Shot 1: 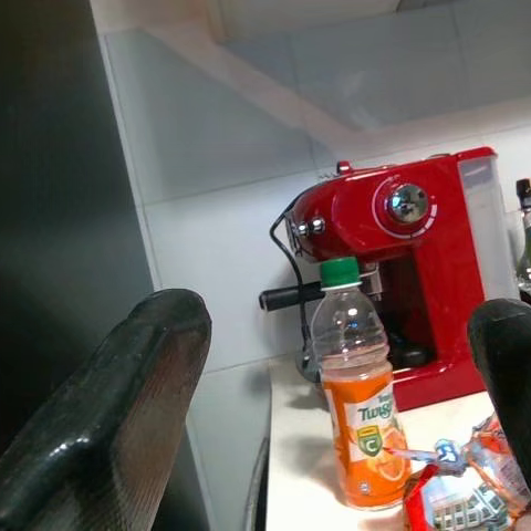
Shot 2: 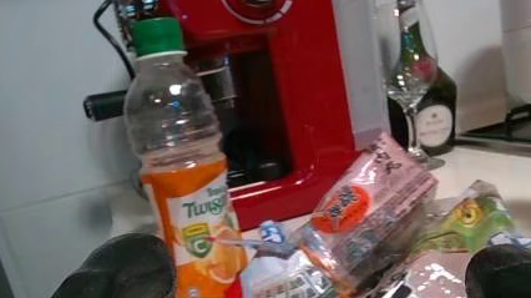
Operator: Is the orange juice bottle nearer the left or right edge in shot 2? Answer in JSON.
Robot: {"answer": "left"}
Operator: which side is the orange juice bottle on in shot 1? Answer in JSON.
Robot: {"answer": "right"}
